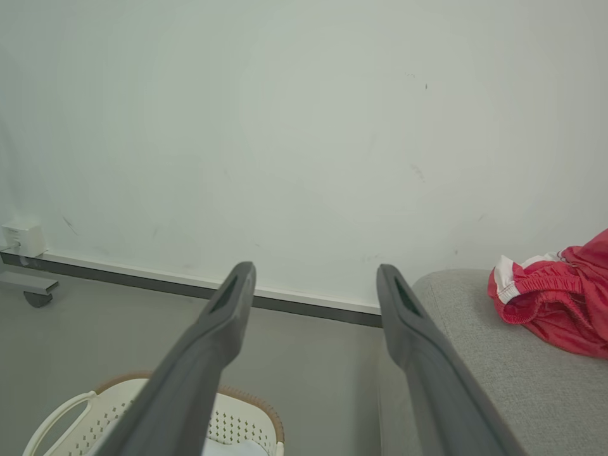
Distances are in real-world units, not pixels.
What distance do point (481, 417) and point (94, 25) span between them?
89.9 centimetres

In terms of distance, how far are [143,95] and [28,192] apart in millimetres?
476

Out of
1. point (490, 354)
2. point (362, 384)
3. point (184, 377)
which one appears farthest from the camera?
point (362, 384)

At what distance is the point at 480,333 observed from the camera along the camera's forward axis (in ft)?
1.095

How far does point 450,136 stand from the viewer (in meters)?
0.621

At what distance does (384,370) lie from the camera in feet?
1.617

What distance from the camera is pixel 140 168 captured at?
77.9 cm

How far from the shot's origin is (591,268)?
0.287 m

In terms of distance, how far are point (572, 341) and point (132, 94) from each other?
876 mm

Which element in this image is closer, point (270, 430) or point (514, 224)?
point (270, 430)

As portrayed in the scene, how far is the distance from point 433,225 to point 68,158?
906 mm

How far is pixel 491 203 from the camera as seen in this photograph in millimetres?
653

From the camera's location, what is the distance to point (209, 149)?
28.66 inches

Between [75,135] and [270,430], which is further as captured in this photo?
[75,135]

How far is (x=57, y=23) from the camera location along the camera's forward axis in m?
0.683

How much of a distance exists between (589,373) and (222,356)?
1.170 feet

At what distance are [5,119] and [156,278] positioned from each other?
1.772ft

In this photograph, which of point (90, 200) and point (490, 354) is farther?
point (90, 200)

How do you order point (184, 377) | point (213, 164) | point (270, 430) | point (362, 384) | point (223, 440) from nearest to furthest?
point (184, 377) < point (270, 430) < point (223, 440) < point (362, 384) < point (213, 164)

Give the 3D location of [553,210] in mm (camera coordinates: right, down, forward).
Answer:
(532, -39, 631)

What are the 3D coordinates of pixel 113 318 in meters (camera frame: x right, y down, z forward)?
(-0.488, 0.232, 0.795)

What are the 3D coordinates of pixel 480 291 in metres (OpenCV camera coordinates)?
(0.238, 0.085, 0.404)

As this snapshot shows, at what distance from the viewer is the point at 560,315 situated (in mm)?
299
